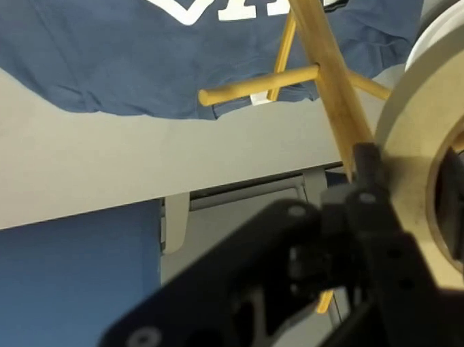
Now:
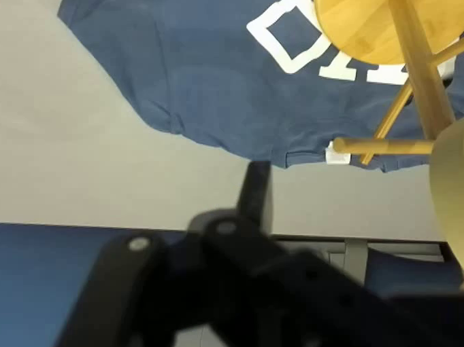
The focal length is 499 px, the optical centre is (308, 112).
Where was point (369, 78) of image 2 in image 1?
[270, 12]
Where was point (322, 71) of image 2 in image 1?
[221, 15]
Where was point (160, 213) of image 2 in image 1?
[108, 191]
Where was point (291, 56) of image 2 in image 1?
[185, 7]
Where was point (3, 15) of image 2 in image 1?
out of view
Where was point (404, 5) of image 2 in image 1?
out of view
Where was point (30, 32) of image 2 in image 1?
out of view
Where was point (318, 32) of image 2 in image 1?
out of view
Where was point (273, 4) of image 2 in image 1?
out of view
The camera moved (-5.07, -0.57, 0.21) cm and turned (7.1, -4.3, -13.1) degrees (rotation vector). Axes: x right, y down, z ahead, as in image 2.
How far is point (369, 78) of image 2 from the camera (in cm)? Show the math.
Match in image 1: (270, 12)
Lens distortion: small
Corrected for the turn = (270, 12) rotated by (-7.1, 4.3, 13.1) degrees = (324, 73)
Disparity in x = 324 - 369 = -45 px
Pixels from centre = 324 - 308 = 16 px
Depth = (focal length · move right - pixels from centre · move ahead) / disparity = (499 · (-5.07) - 16 · 0.21) / (-45) = (-2529.93 - 3.36) / (-45) = -2533.29 / (-45) = 56.3 cm
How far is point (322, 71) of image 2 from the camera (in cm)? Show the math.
Match in image 1: (221, 15)
Lens distortion: small
Corrected for the turn = (221, 15) rotated by (-7.1, 4.3, 13.1) degrees = (277, 66)
Disparity in x = 277 - 322 = -45 px
Pixels from centre = 277 - 308 = -31 px
Depth = (focal length · move right - pixels from centre · move ahead) / disparity = (499 · (-5.07) - (-31) · 0.21) / (-45) = (-2529.93 - (-6.51)) / (-45) = -2523.42 / (-45) = 56.1 cm
